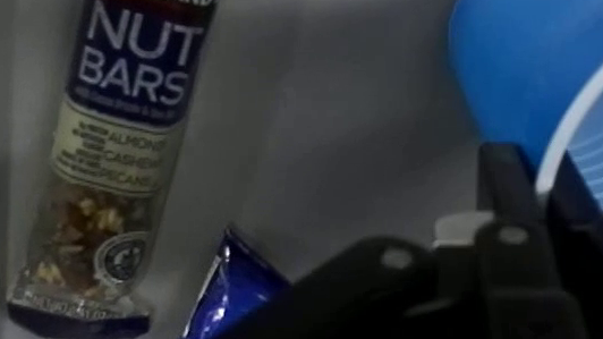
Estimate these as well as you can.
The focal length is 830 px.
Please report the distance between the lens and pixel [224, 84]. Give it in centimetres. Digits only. 26.5
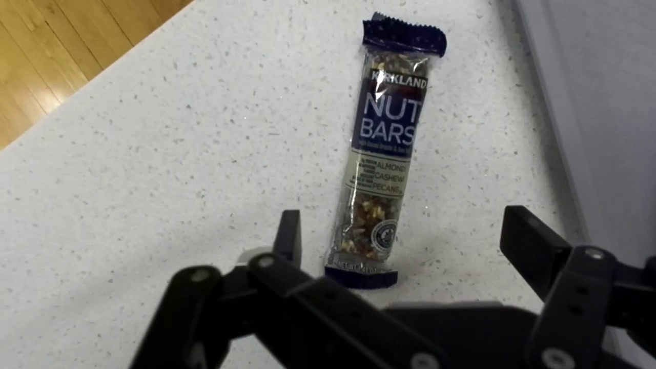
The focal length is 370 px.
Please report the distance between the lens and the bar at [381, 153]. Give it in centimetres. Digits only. 20.8
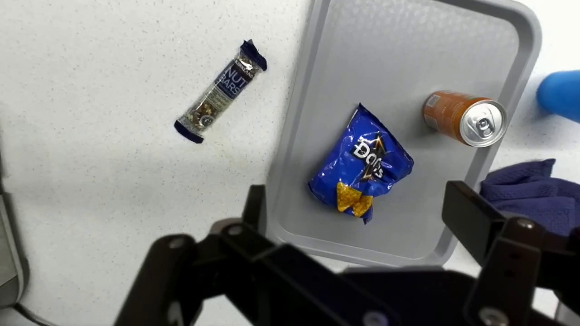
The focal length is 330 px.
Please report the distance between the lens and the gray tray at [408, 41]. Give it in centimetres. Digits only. 44.3
